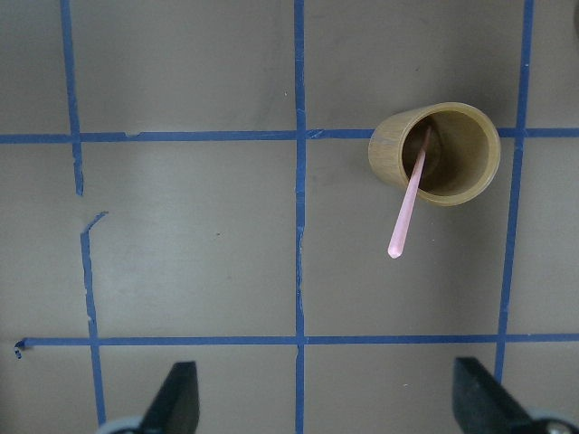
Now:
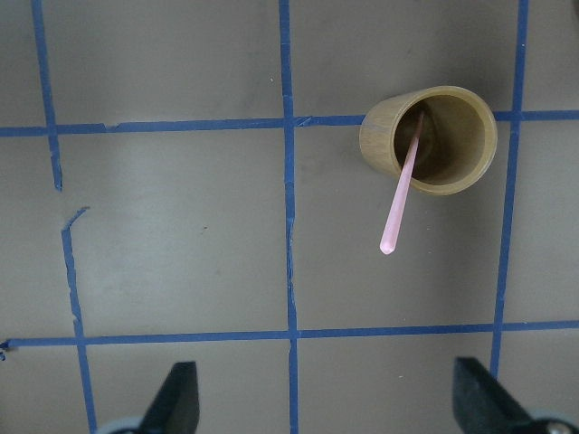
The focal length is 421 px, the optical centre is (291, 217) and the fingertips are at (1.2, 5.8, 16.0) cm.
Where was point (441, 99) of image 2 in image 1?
[448, 114]
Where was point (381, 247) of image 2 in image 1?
[389, 251]
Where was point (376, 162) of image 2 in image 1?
[384, 173]
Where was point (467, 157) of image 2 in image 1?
[472, 170]
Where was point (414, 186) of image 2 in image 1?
[421, 196]
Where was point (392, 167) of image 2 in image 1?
[399, 179]
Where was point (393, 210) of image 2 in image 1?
[401, 217]
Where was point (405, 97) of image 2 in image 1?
[413, 112]
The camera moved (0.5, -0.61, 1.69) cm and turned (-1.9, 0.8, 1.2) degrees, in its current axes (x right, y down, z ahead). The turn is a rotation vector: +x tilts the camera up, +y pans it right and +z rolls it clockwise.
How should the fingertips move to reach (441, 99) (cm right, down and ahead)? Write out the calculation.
In image 1: (448, 114)
Lens distortion: small
With the camera's turn undone = (448, 114) rotated by (1.9, -0.8, -1.2) degrees = (440, 96)
Parallax in y = 96 - 99 = -3 px, too small to triangulate
Depth ≈ 34.1 cm
Right of the camera = (x - centre x) * depth / focal length = (441 - 291) * 34.1 / 421 = 12.1 cm
Down from the camera = (y - centre y) * depth / focal length = (99 - 217) * 34.1 / 421 = -9.6 cm
Offset = (right, down, depth) - fingertips = (12.1, -9.6, 34.1) - (1.2, 5.8, 16.0) = (10.9, -15.4, 18.1) cm
Between the fingers? no
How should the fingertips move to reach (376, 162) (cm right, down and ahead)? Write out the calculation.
In image 1: (384, 173)
Lens distortion: small
With the camera's turn undone = (384, 173) rotated by (1.9, -0.8, -1.2) degrees = (377, 157)
Parallax in y = 157 - 162 = -5 px, too small to triangulate
Depth ≈ 37.1 cm
Right of the camera = (x - centre x) * depth / focal length = (376 - 291) * 37.1 / 421 = 7.5 cm
Down from the camera = (y - centre y) * depth / focal length = (162 - 217) * 37.1 / 421 = -4.8 cm
Offset = (right, down, depth) - fingertips = (7.5, -4.8, 37.1) - (1.2, 5.8, 16.0) = (6.3, -10.6, 21.1) cm
Between the fingers? no
